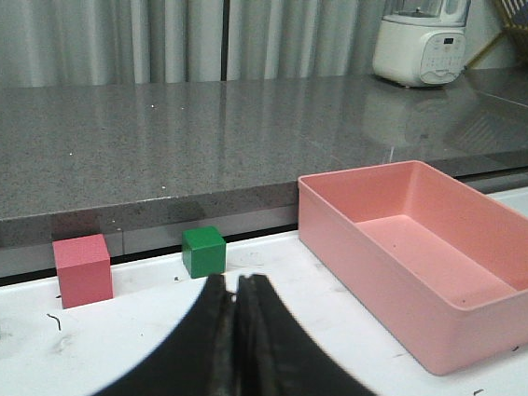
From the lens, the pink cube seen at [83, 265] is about 53.1 cm away.
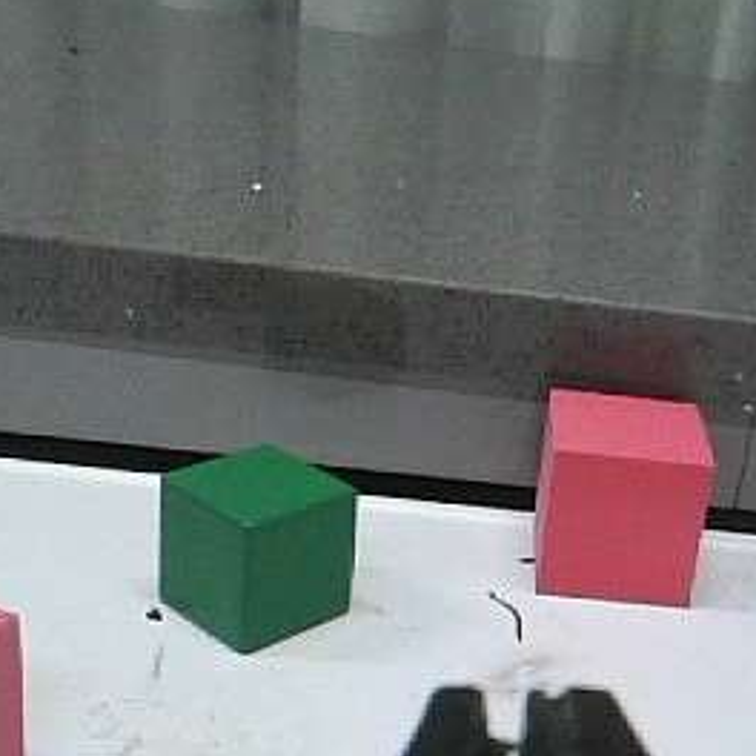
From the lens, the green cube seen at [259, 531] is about 44.9 cm away.
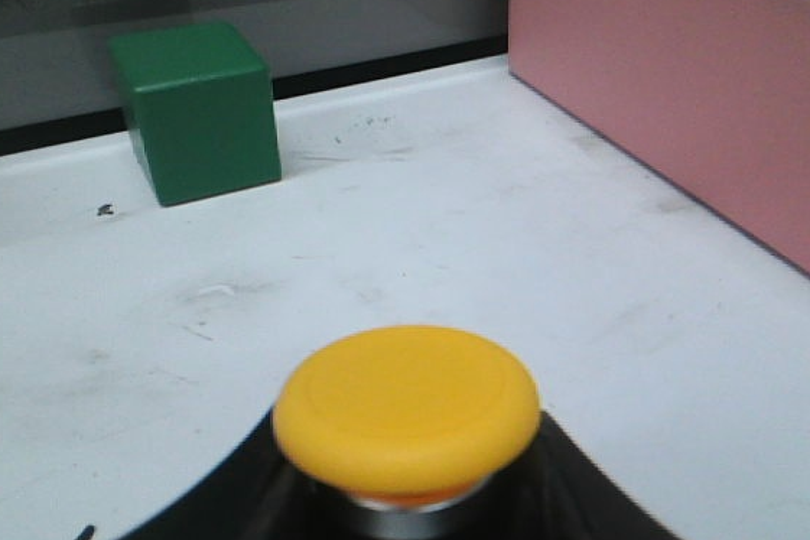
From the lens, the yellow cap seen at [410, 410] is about 9.6 cm away.
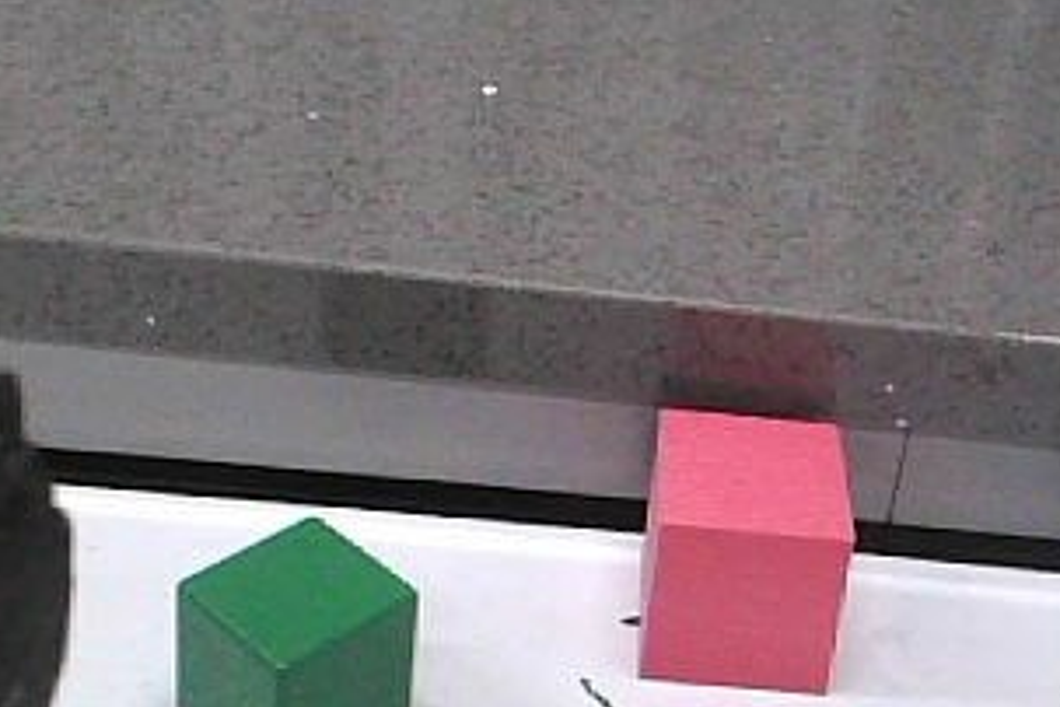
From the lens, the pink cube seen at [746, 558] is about 50.9 cm away.
